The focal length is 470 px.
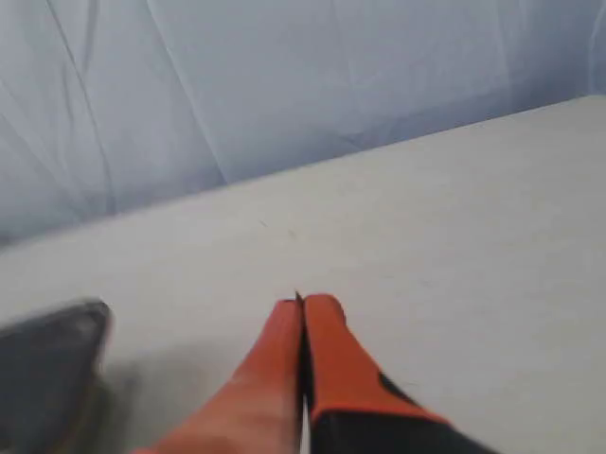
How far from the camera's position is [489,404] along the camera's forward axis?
0.982 feet

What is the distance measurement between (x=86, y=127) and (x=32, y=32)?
0.493ft

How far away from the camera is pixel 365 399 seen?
0.238ft

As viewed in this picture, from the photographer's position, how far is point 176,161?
0.783 m

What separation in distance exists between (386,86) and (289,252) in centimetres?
33.3

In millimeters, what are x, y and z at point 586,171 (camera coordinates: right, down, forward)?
(294, -37, 486)

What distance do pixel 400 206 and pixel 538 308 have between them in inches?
8.06

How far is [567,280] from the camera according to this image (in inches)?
14.45

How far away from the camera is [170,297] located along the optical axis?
51.2 cm

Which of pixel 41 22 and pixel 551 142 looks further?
pixel 41 22

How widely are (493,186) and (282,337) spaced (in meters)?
0.470

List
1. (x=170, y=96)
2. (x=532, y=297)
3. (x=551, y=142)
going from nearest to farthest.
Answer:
(x=532, y=297) → (x=551, y=142) → (x=170, y=96)

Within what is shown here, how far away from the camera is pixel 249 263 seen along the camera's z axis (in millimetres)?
522

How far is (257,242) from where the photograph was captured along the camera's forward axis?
55.7cm

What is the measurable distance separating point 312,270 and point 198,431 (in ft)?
1.352

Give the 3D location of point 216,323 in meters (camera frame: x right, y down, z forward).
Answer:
(-0.082, 0.112, 0.451)

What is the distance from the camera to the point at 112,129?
754 millimetres

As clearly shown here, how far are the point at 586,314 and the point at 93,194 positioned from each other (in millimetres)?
747

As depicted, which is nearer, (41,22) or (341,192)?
(341,192)

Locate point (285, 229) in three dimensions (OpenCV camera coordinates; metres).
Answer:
(-0.020, 0.027, 0.563)

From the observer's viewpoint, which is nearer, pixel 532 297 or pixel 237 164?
pixel 532 297

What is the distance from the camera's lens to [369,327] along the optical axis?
1.265 ft

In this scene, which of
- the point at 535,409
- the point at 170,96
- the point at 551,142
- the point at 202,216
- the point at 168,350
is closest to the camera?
the point at 535,409
